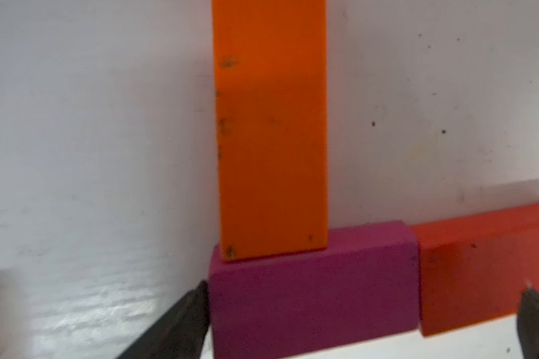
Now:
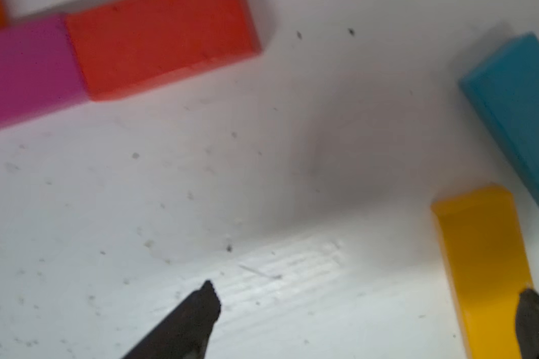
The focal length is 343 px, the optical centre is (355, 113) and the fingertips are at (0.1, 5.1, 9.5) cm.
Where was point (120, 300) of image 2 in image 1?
out of view
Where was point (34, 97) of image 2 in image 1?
[365, 330]
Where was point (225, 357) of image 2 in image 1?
out of view
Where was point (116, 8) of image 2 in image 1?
[474, 244]
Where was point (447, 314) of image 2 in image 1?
out of view
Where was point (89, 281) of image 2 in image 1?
out of view
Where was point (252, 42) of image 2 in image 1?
out of view
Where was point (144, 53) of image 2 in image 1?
[487, 292]
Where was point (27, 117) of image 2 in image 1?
[344, 348]
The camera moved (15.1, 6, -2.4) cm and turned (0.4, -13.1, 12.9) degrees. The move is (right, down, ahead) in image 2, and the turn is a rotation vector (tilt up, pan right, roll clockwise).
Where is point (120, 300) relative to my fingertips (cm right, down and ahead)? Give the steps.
Match in image 1: out of view, so can't triangulate
Estimated depth ≈ 13.9 cm
Right of the camera ≈ -9.6 cm
Down from the camera ≈ 7.1 cm
From the fingertips = (right, down, depth) − fingertips = (-9.6, 7.1, 13.9) − (0.1, 5.1, 9.5) = (-9.7, 2.0, 4.4) cm
Between the fingers? no
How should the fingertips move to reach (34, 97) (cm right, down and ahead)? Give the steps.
Match in image 1: (365, 330)
Lens distortion: small
With the camera's turn undone = (365, 330) rotated by (-0.4, 13.1, -12.9) degrees = (497, 327)
Disparity in x = 497 − 34 = 463 px
Pixels from centre = 497 − 355 = 142 px
Depth = (focal length × move right − pixels from centre × move ahead) / disparity = (343 × 15.1 − 142 × (-2.4)) / 463 = (5179.3 − (-340.8)) / 463 = 5520.1 / 463 = 11.9 cm
Right of the camera = (x − centre x) × depth / focal length = (34 − 355) × 11.9 / 343 = -11.1 cm
Down from the camera = (y − centre y) × depth / focal length = (97 − 113) × 11.9 / 343 = -0.6 cm
From the fingertips = (right, down, depth) − fingertips = (-11.1, -0.6, 11.9) − (0.1, 5.1, 9.5) = (-11.2, -5.7, 2.4) cm
Between the fingers? no
